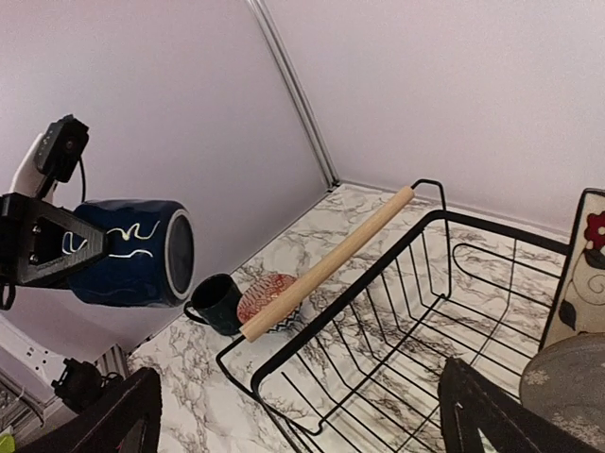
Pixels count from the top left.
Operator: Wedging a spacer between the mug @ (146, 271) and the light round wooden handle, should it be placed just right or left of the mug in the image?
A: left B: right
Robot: B: right
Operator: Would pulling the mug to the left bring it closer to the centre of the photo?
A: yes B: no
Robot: B: no
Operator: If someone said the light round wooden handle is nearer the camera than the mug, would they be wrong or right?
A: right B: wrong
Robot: B: wrong
